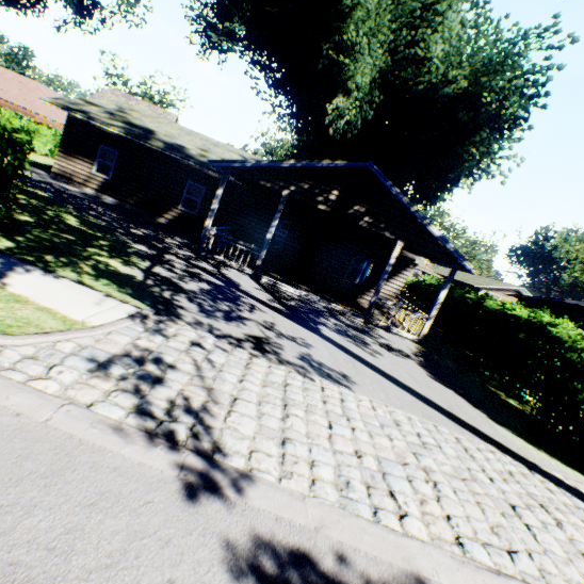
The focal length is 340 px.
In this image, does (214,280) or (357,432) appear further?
(214,280)

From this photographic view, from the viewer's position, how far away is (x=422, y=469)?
494 centimetres

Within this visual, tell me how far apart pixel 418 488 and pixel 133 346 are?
4.34 m

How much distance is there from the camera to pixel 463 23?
1042 inches

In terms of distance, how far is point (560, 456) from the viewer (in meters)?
8.08

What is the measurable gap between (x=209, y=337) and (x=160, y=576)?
14.3 feet

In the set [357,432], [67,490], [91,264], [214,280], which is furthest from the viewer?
[214,280]

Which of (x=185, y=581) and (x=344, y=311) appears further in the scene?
(x=344, y=311)

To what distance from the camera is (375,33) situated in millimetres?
18578

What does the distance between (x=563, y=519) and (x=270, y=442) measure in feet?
15.4

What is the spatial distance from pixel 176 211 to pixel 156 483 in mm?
17492

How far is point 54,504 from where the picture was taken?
253 cm

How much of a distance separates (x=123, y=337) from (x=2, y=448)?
244 centimetres

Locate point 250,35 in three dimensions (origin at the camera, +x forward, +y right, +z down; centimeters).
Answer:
(2459, -303, -1882)

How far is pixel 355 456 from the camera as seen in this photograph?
4.59 meters

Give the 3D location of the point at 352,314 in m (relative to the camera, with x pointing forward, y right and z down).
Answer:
(14.25, 2.49, 0.95)

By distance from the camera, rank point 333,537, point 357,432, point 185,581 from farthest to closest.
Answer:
point 357,432, point 333,537, point 185,581

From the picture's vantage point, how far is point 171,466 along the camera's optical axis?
129 inches

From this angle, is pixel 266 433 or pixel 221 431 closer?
pixel 221 431

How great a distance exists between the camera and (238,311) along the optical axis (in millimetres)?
8812

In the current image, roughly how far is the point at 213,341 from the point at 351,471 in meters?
3.34

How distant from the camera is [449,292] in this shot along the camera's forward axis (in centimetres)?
2465

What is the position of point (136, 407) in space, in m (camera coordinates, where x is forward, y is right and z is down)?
(3.85, -1.75, 1.30)
